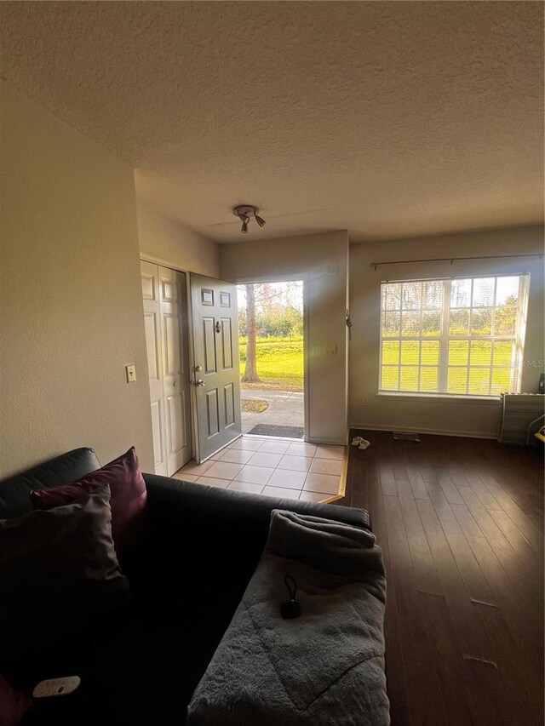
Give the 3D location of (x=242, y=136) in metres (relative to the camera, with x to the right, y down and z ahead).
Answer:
(-0.16, -1.23, 1.65)

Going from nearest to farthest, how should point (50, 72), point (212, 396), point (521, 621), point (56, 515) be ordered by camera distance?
point (56, 515)
point (50, 72)
point (521, 621)
point (212, 396)

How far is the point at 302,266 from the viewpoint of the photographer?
3459 millimetres

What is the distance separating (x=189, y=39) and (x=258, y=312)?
24.5 ft

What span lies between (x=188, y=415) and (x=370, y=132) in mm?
2747

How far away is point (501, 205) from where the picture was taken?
2.74 m

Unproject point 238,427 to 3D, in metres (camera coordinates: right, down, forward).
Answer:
(-0.44, 0.83, 3.92)

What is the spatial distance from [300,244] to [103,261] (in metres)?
2.28

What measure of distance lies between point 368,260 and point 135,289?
2968mm

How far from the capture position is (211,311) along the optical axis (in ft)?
11.0

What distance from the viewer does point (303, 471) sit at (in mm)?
2957

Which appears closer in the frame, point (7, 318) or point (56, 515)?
point (56, 515)

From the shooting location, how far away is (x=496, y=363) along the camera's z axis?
3.67 meters

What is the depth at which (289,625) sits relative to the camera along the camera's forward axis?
910 millimetres

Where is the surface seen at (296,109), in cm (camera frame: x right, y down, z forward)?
(12, -121, 145)

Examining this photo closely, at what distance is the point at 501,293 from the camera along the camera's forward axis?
357cm

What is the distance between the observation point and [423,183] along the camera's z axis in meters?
2.25

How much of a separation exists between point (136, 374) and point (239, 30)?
1.72 m

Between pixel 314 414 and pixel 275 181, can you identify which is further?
pixel 314 414

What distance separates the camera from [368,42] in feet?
3.66

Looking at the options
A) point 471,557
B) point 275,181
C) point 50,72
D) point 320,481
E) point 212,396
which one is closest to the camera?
point 50,72

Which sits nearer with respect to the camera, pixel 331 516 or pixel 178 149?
pixel 331 516

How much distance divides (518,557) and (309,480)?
148 cm
